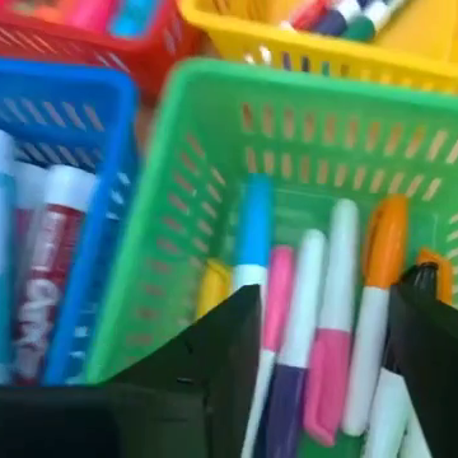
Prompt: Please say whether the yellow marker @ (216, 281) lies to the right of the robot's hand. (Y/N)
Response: N.

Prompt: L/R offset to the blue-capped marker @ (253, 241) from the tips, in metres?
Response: Left by 0.024 metres.

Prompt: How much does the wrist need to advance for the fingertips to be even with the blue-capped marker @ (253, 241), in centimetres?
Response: Approximately 4.3 centimetres.

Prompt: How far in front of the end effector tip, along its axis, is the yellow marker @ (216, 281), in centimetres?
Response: Approximately 3.6 centimetres.

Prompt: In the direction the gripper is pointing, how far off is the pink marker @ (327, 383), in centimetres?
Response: Approximately 1.7 centimetres.

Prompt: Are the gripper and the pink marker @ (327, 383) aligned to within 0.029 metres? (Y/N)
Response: N.

